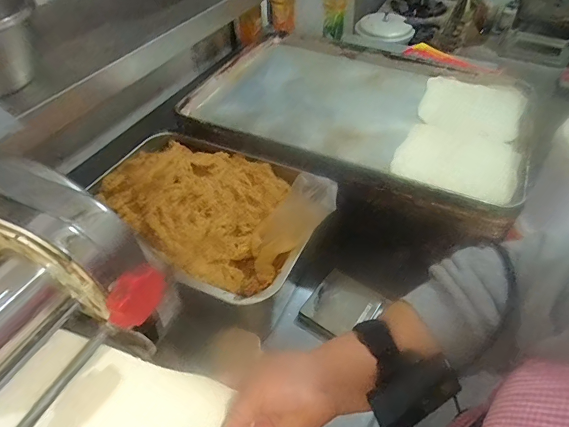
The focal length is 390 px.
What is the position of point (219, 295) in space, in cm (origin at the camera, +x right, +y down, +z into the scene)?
(-7.6, 9.8, 48.2)

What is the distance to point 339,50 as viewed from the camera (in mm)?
884

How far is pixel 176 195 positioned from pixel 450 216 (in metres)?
0.40

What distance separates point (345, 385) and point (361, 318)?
10.94 inches

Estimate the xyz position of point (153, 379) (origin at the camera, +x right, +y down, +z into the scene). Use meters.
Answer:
(-0.109, 0.140, 0.344)

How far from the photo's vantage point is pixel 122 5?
80.7cm

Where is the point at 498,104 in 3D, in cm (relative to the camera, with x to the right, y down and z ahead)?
(45.9, -23.3, 80.3)

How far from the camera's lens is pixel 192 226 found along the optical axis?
0.54m

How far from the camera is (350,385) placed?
331 mm

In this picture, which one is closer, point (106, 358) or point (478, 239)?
point (106, 358)

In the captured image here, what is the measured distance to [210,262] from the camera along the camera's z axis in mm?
551

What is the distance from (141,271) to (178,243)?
233 millimetres

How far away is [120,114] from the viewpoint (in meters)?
0.98

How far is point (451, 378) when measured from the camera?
0.957 ft

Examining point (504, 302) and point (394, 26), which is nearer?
point (504, 302)

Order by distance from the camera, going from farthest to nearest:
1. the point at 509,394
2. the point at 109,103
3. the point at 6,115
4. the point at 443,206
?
the point at 109,103
the point at 443,206
the point at 6,115
the point at 509,394

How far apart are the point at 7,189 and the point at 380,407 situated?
1.054 feet

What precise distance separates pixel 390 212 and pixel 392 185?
0.06 metres

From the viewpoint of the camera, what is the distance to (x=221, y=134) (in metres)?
0.68

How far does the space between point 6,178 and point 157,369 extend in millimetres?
191

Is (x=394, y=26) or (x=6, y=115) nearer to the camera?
(x=6, y=115)

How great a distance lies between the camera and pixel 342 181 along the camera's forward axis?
25.24 inches

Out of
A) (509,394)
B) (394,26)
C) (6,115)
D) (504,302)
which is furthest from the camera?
(394,26)
